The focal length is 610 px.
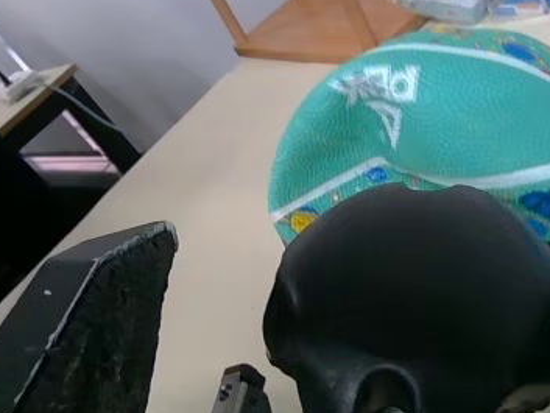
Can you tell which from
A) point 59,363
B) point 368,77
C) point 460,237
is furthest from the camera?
point 368,77

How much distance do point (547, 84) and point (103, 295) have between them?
21.6 cm

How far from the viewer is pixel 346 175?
1.005 feet

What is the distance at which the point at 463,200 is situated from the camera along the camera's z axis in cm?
9.3

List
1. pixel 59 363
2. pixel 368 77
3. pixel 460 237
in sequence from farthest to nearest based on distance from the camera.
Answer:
pixel 368 77 > pixel 460 237 > pixel 59 363

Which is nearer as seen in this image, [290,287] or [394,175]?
[290,287]

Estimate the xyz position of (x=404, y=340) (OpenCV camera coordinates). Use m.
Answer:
(0.016, 0.017, 0.075)

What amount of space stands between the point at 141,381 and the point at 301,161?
9.42 inches

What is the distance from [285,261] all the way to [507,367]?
0.123 feet

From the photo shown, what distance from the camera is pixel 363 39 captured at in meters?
0.64

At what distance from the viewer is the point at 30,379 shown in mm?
60

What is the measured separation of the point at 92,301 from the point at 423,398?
40 mm

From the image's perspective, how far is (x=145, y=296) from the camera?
88mm

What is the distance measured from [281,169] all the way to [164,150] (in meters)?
0.49

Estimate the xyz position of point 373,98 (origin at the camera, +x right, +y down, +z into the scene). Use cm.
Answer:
(4.6, -5.0, 28.3)

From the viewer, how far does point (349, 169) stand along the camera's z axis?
1.000 feet

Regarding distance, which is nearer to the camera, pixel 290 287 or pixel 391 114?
pixel 290 287

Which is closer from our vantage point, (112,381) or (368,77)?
(112,381)

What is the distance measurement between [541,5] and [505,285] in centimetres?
53.4

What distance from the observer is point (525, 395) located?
7.4 cm

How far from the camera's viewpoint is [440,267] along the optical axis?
0.08 meters

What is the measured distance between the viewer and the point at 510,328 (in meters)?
0.08

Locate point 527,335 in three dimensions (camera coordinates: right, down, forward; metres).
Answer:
(0.033, 0.017, 0.076)
